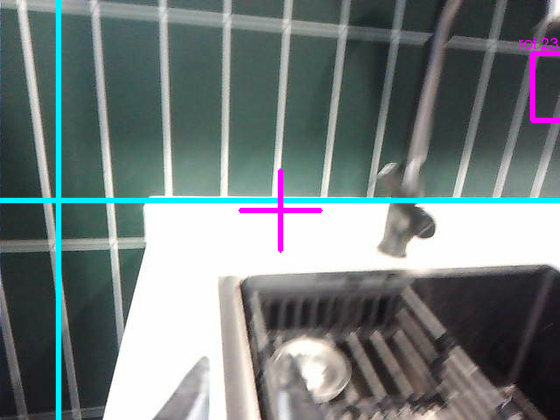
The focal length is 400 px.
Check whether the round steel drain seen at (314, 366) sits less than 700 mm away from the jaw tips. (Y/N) Y
